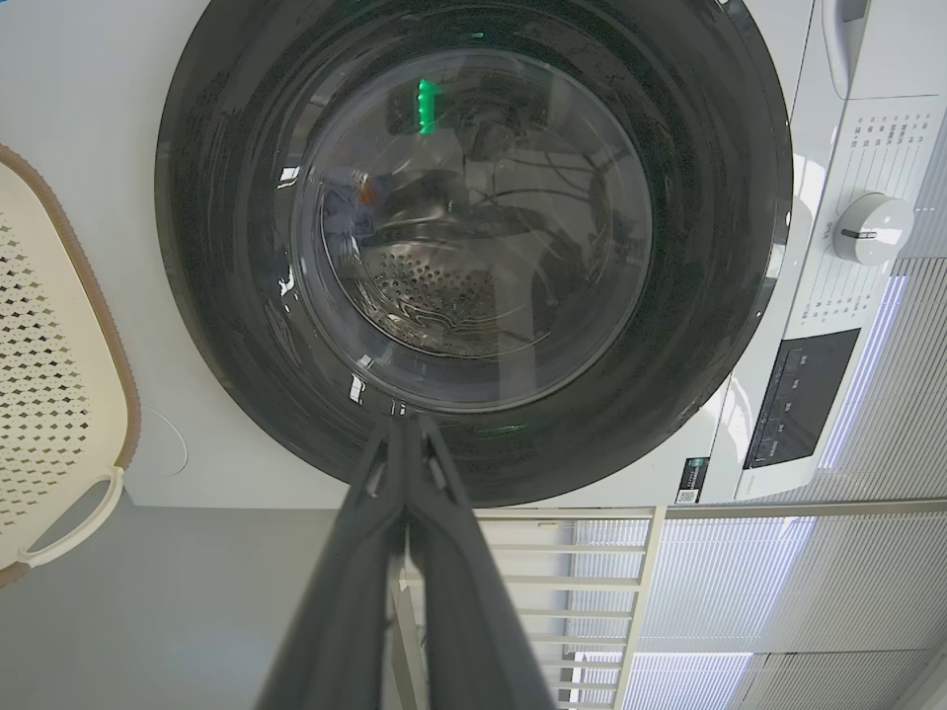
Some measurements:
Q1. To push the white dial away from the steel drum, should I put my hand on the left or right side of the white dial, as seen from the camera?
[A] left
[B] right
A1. A

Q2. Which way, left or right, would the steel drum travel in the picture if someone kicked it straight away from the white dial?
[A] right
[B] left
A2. B

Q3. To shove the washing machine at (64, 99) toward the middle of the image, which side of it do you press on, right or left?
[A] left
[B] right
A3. A

